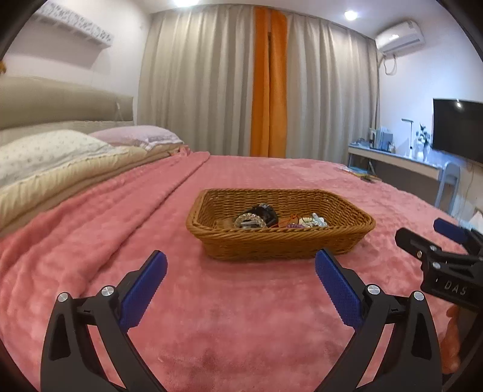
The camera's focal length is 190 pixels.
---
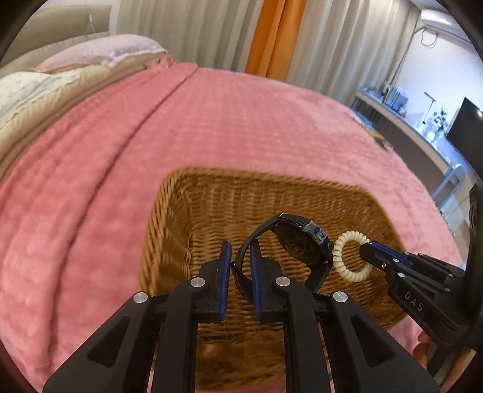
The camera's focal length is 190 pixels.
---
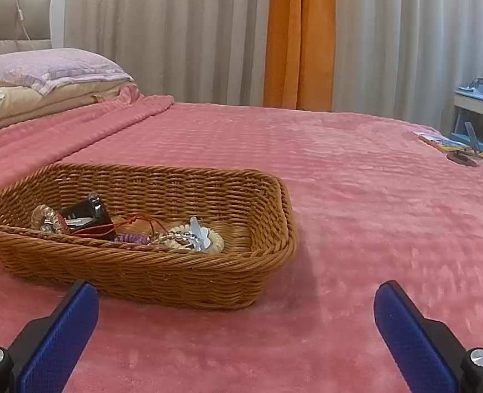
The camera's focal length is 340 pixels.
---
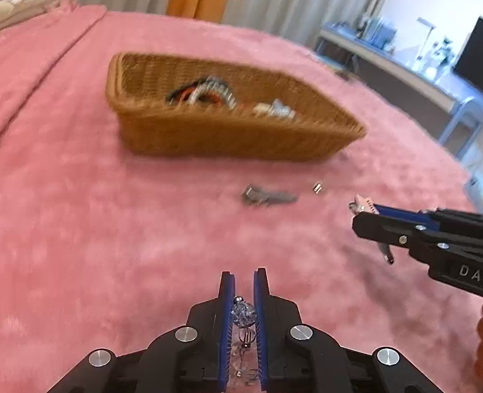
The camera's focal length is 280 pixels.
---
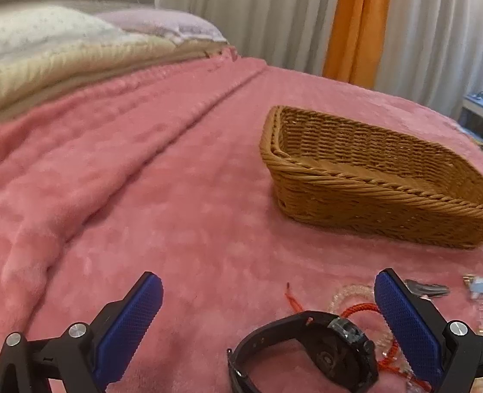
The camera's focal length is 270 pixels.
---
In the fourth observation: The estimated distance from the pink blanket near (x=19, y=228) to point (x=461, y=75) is 2242 mm.
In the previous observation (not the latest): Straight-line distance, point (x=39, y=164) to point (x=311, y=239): 241 mm.
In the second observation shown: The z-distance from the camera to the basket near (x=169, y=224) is 147 mm.
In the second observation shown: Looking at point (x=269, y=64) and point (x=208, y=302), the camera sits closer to point (x=208, y=302).
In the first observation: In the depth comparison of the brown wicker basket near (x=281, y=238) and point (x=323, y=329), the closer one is point (x=323, y=329).
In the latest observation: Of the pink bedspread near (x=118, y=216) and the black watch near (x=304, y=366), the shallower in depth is the black watch.
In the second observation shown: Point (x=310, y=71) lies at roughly 1456 mm from the camera.
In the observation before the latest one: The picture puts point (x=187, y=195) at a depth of 222 mm.
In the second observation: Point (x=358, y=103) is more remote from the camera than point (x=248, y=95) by 1017 mm.
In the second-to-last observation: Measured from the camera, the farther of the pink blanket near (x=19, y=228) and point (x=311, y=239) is point (x=311, y=239).
